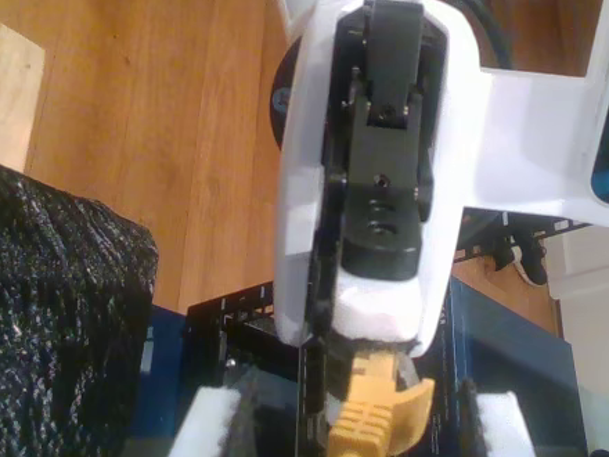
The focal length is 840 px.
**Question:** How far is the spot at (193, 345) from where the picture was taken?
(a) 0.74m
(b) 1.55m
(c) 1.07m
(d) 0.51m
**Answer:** a

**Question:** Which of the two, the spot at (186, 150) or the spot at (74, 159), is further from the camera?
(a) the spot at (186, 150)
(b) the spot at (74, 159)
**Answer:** a

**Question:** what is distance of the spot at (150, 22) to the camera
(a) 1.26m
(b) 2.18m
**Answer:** b

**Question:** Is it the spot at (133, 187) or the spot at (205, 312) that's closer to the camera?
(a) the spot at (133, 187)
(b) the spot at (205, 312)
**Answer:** b

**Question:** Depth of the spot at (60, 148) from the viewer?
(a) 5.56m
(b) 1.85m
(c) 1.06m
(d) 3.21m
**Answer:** b

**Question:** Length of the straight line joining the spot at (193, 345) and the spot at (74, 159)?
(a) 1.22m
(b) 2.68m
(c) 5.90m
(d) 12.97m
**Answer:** a

